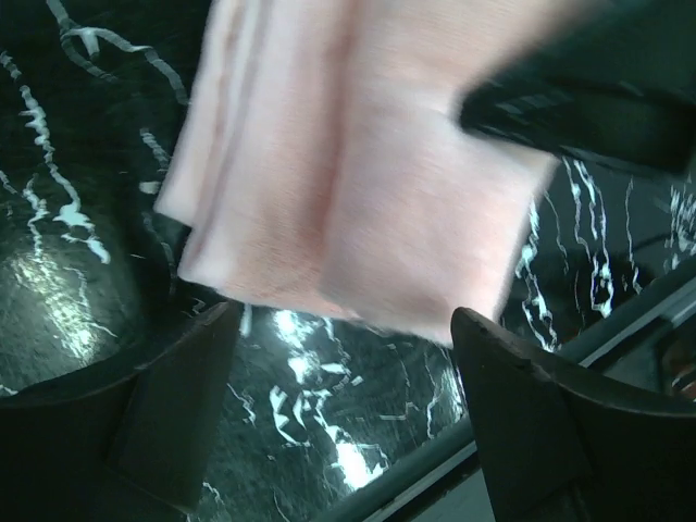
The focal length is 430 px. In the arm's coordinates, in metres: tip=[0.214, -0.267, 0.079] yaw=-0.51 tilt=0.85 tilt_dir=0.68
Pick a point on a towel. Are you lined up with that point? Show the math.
Towel: pixel (332, 190)
Where the gripper would land if lowered vertically: (302, 297)
Error right in the picture ≈ 0.008 m
Error up in the picture ≈ 0.048 m
Picture right, in the arm's axes = (cos(yaw), sin(yaw)) = (cos(-0.51), sin(-0.51)) = (0.873, -0.488)
Picture up, in the arm's axes = (-sin(yaw), cos(yaw)) = (0.488, 0.873)
Move = error right * picture right + error up * picture up = 0.008 * (0.873, -0.488) + 0.048 * (0.488, 0.873) = (0.030, 0.038) m
New position = tip + move = (0.214, -0.267) + (0.030, 0.038) = (0.244, -0.229) m
Length of the move = sqrt(0.030^2 + 0.038^2) = 0.048 m
Lined up (within 0.02 m)? 0.048 >= 0.02, so no
